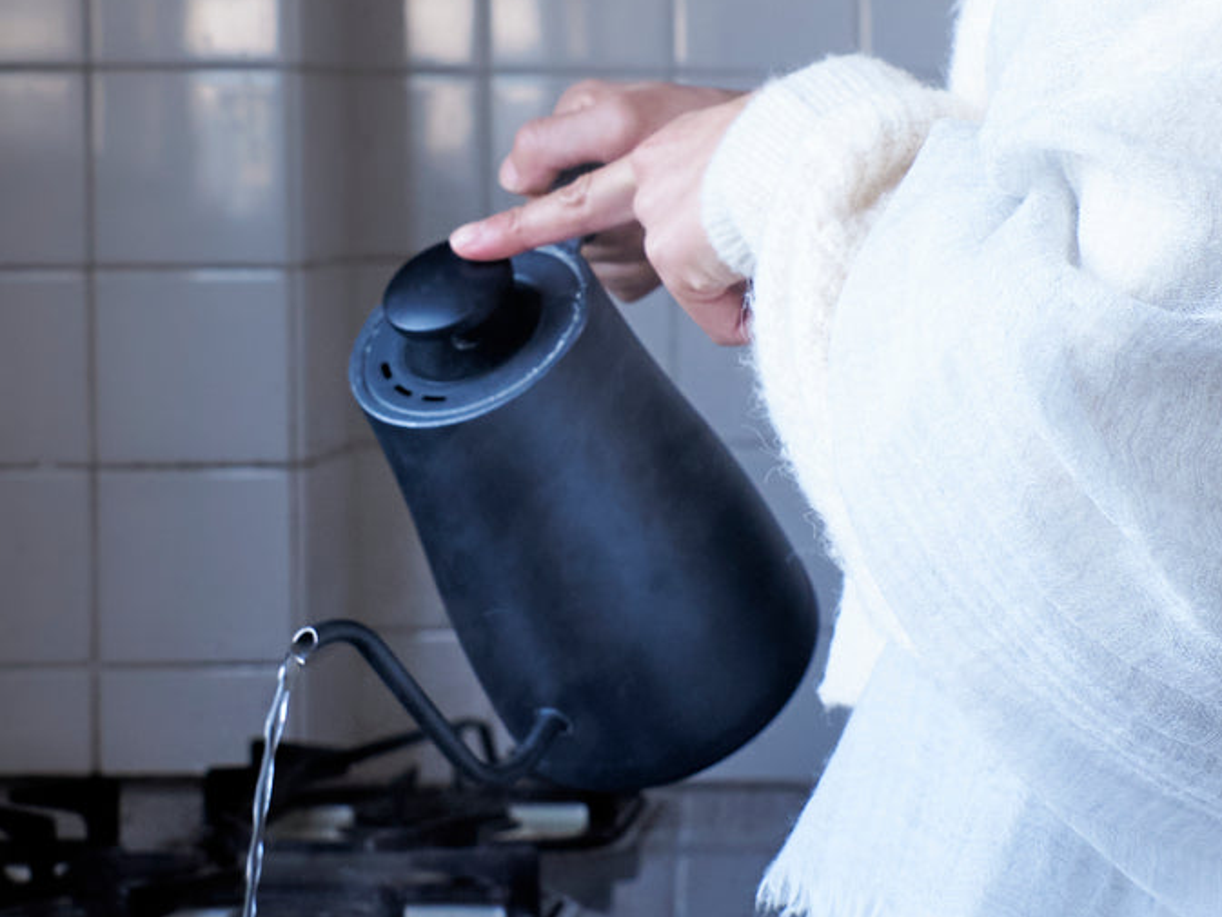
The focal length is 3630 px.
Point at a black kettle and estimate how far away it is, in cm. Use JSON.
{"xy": [574, 527], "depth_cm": 133.9}
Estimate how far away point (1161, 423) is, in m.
0.95
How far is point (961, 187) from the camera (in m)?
1.02
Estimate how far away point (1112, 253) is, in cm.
95.1
